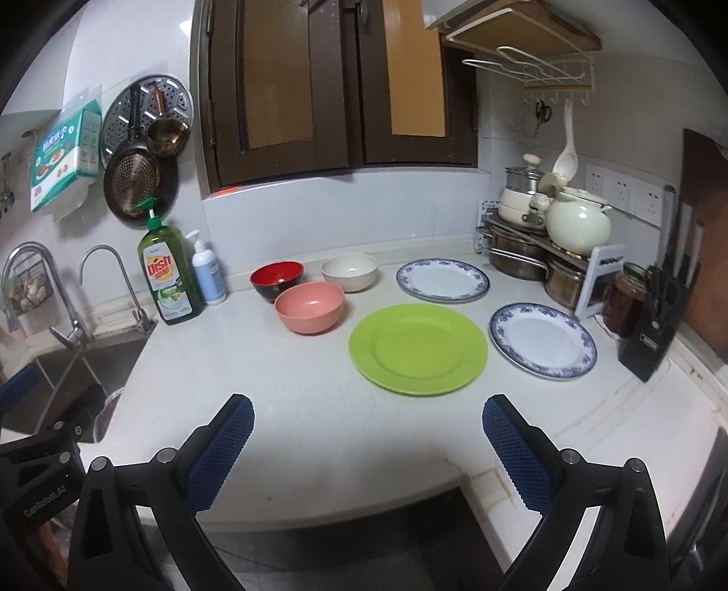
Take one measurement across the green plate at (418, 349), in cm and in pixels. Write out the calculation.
Real size ~ 21.4 cm
Edges: (349, 350), (487, 350)
Size in the image = 487 - 349 = 138 px
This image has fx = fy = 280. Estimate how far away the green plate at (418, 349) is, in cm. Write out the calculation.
Distance = focal length * real size / size in the image = 280 * 21.4 / 138 = 43.4 cm
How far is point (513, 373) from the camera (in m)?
0.381
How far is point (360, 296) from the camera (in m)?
0.600
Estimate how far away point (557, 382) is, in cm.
35.2
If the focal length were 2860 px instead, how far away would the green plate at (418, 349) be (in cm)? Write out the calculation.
Distance = focal length * real size / size in the image = 2860 * 21.4 / 138 = 443.5 cm
